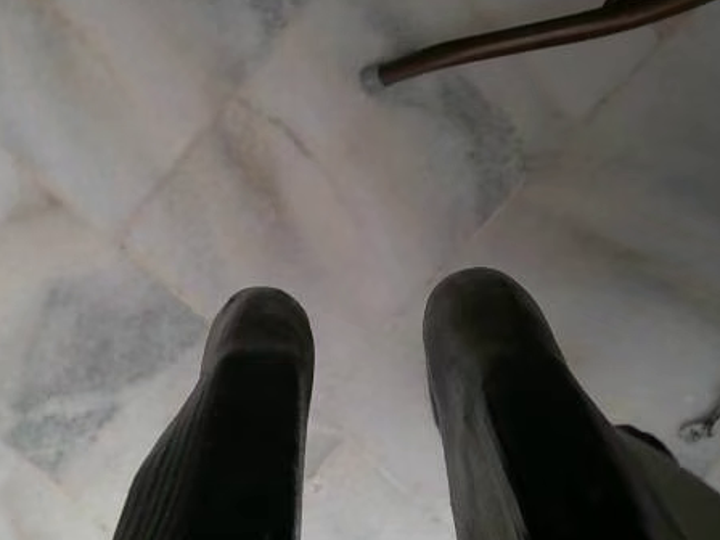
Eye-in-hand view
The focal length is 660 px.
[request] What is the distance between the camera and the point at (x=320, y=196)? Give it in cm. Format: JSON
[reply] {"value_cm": 69.1}
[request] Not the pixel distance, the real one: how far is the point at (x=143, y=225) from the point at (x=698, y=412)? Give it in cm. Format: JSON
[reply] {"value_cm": 59.7}
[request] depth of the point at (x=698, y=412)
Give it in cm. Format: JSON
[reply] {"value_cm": 65.8}
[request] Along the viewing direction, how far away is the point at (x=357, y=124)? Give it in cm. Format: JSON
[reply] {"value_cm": 68.9}
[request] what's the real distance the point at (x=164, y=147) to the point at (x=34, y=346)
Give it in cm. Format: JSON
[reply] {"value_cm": 26.5}
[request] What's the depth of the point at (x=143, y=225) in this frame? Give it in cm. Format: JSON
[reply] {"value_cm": 70.3}
